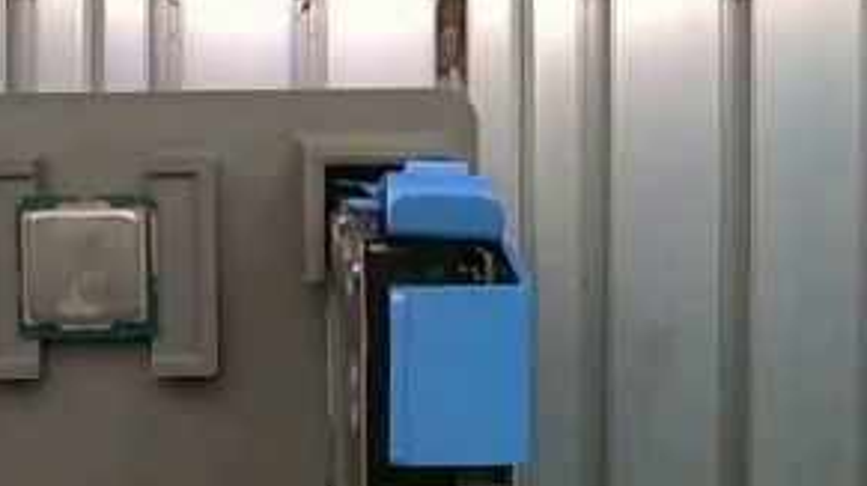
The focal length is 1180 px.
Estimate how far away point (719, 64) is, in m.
0.332
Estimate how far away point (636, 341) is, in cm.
33.2
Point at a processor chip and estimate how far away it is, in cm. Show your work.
Pixel: (87, 275)
Endpoints: (86, 201), (86, 335)
Apparent size = 335 - 201 = 134 px
Physical size: about 3.5 cm
Distance from the camera = focal length * physical size / apparent size = 1180 * 3.5 / 134 = 30.8 cm
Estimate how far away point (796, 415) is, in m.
0.333
